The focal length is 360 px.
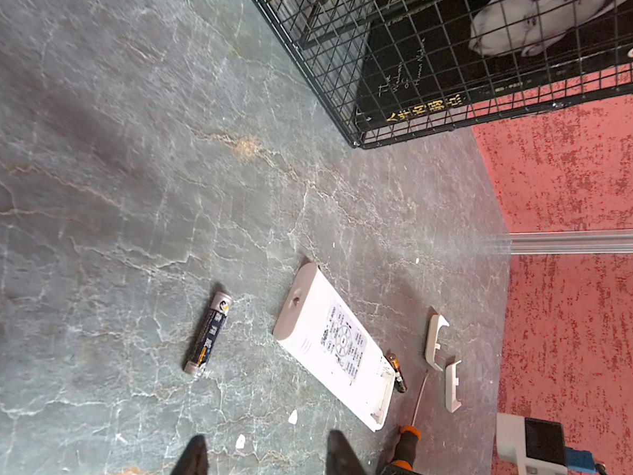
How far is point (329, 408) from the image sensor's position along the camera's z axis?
27.8cm

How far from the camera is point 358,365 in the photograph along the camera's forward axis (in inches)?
10.99

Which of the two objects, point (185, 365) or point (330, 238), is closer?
point (185, 365)

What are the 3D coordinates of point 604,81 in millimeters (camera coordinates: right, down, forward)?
(159, -82, 230)

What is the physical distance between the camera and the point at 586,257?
83.2 cm

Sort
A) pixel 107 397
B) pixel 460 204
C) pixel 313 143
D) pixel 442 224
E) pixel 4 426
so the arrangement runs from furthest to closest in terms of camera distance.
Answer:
pixel 460 204, pixel 442 224, pixel 313 143, pixel 107 397, pixel 4 426

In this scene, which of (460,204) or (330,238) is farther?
(460,204)

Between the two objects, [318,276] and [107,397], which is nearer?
[107,397]

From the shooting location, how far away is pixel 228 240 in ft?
0.658

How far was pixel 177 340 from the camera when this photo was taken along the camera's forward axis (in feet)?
0.562

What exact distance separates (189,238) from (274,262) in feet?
0.218

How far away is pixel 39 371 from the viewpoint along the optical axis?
0.122 meters

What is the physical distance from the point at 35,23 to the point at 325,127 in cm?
19.3

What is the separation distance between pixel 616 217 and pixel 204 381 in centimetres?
85.8

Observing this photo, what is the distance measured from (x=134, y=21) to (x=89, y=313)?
12.5 cm

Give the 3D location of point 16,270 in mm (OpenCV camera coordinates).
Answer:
(-110, 11, 118)

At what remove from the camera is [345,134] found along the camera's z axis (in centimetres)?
30.1

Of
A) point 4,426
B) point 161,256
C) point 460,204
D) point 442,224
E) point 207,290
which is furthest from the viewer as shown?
point 460,204

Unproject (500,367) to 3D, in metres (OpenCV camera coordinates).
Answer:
(0.342, 0.233, 0.740)

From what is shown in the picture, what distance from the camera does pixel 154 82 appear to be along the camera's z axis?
0.545ft

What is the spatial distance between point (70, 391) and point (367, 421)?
23.4 cm

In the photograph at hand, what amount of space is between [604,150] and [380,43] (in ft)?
1.655

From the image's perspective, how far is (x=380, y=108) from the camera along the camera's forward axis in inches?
11.75
